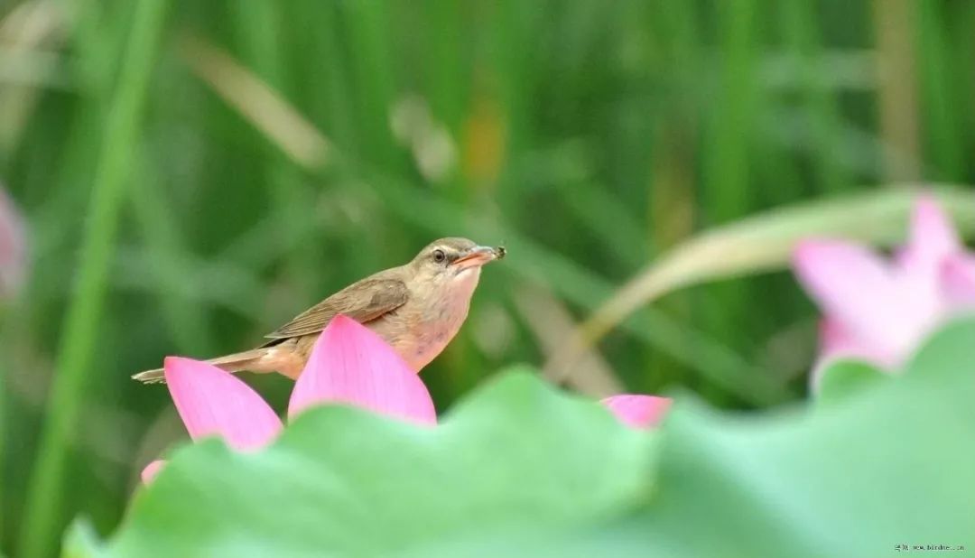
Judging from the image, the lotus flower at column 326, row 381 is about 20.8 cm long.
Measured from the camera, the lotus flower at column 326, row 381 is 81.2 cm away.
